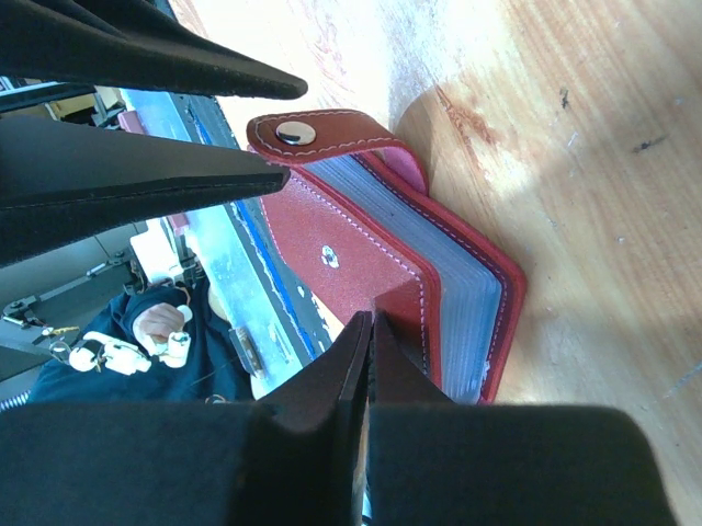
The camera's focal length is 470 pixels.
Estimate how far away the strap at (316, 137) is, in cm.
12.4
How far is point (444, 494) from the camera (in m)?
0.030
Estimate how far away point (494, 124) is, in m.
0.109
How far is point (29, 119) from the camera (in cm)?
11.6
